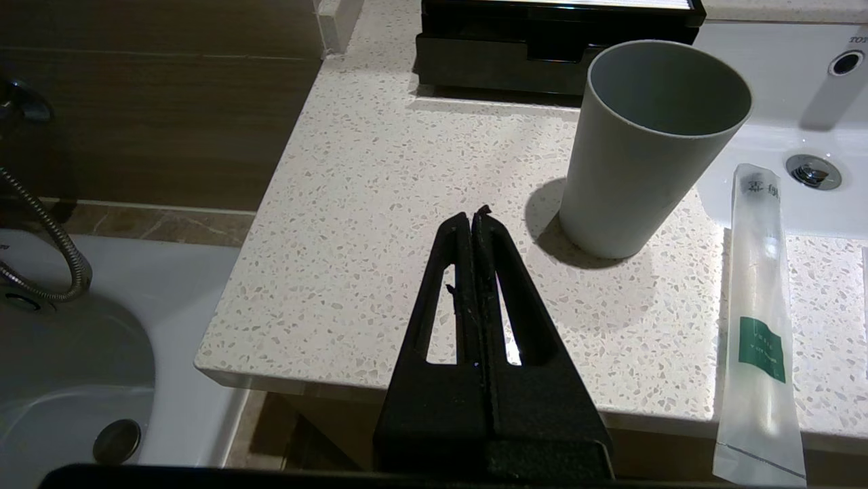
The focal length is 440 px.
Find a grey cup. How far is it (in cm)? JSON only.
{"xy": [645, 142], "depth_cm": 21.4}
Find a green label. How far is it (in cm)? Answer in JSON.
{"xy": [759, 320], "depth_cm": 24.3}
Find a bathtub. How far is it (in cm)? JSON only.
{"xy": [74, 380], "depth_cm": 57.0}
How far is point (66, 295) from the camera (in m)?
0.554
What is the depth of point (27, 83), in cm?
52.5
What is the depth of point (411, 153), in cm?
34.7
